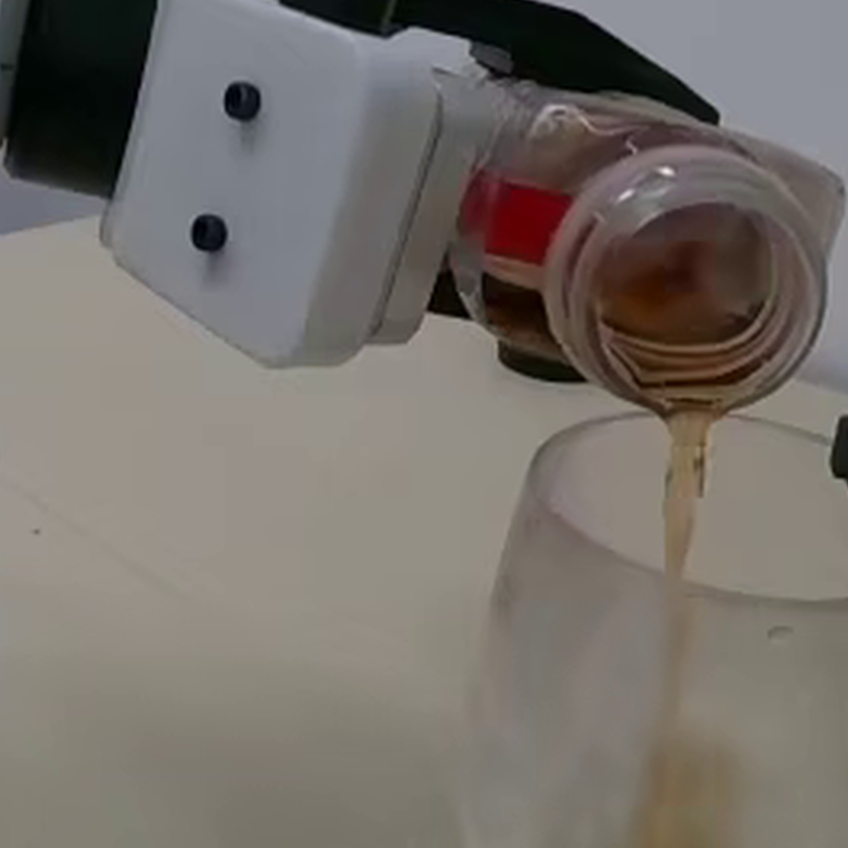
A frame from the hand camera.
the bottle seen at (602, 281) grasp width	2.2 inches
